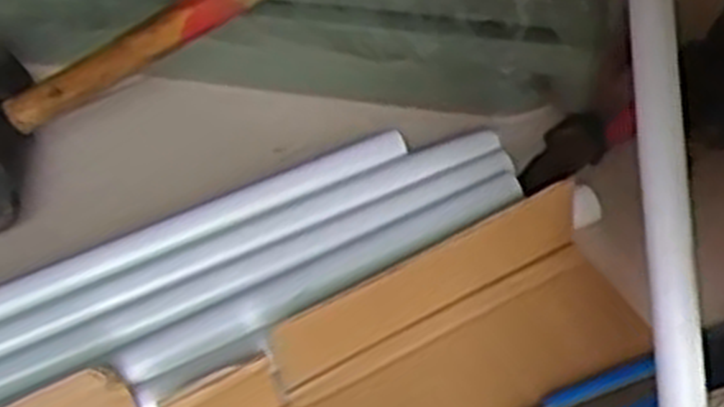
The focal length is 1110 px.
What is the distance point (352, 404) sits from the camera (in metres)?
0.543

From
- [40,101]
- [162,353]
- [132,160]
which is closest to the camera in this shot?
[162,353]

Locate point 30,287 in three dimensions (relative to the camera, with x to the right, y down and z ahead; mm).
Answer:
(-175, 44, 589)

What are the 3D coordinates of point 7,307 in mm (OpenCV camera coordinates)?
(-185, 54, 582)

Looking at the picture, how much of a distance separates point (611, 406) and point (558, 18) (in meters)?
0.201

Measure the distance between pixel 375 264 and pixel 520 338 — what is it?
0.272 feet

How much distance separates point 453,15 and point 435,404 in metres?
0.204

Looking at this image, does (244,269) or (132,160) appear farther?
(132,160)

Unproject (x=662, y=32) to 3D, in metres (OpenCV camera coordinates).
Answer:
(0.109, -0.062, 0.404)

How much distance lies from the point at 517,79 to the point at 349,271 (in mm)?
149

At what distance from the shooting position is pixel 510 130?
67.2 centimetres

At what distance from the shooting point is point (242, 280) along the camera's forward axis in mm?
579

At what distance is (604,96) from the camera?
2.081 feet

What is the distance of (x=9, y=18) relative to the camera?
2.274 ft

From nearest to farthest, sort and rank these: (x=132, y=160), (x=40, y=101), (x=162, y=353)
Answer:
(x=162, y=353)
(x=40, y=101)
(x=132, y=160)

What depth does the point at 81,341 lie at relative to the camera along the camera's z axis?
0.564 m

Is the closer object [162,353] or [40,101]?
[162,353]

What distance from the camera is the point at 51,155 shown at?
2.157 ft

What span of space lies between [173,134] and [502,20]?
222 mm

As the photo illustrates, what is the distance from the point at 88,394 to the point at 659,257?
268 millimetres

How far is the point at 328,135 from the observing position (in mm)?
698

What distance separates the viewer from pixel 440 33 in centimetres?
60.1

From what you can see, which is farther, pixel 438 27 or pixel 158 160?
pixel 158 160
